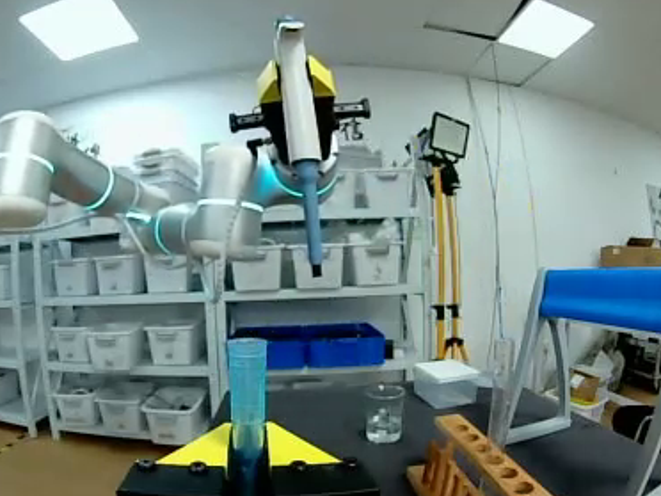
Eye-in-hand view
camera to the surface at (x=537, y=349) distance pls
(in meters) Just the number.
2.629
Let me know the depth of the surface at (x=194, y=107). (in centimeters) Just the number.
256.2
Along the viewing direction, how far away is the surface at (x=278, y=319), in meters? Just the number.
2.509
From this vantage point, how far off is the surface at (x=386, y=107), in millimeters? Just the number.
2726
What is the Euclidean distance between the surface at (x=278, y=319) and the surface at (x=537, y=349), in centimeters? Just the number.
209.0
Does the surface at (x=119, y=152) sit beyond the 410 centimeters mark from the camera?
no
